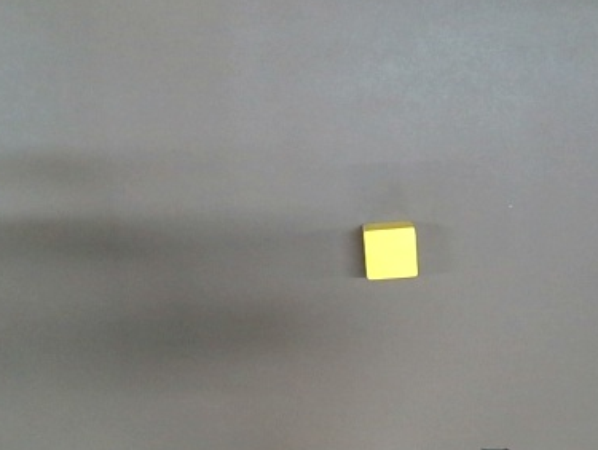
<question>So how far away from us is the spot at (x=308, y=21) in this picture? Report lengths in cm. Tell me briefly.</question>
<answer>The distance between the lens and the spot at (x=308, y=21) is 61.3 centimetres.</answer>
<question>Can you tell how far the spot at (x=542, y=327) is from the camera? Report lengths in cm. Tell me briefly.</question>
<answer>Relative to the camera, the spot at (x=542, y=327) sits at a depth of 63.6 centimetres.</answer>
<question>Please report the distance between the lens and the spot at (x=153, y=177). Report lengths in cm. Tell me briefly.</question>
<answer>The spot at (x=153, y=177) has a depth from the camera of 65.2 centimetres.</answer>
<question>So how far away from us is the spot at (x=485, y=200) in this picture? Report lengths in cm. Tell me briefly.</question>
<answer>Seen from the camera, the spot at (x=485, y=200) lies at a depth of 62.2 centimetres.</answer>
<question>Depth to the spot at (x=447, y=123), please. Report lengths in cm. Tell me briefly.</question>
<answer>The z-distance from the camera to the spot at (x=447, y=123) is 61.4 centimetres.</answer>
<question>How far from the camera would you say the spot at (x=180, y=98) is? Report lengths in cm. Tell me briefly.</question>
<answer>Relative to the camera, the spot at (x=180, y=98) sits at a depth of 63.7 centimetres.</answer>
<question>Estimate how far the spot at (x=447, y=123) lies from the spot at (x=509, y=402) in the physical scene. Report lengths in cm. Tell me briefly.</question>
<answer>Taking depth into account, the spot at (x=509, y=402) and the spot at (x=447, y=123) are 30.8 centimetres apart.</answer>
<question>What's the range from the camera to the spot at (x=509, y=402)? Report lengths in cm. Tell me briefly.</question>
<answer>Relative to the camera, the spot at (x=509, y=402) sits at a depth of 65.2 centimetres.</answer>
